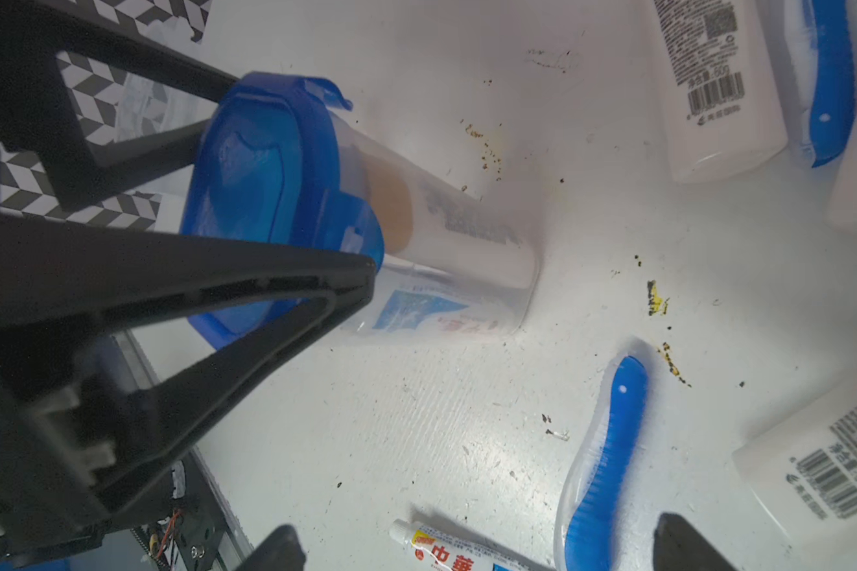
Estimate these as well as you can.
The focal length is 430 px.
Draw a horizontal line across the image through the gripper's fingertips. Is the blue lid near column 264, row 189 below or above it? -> Above
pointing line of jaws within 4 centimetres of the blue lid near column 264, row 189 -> No
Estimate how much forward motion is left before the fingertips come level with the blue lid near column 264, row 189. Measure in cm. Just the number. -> 6.9
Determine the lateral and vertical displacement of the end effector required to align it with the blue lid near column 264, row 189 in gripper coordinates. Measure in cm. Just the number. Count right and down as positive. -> [-5.8, -5.7]
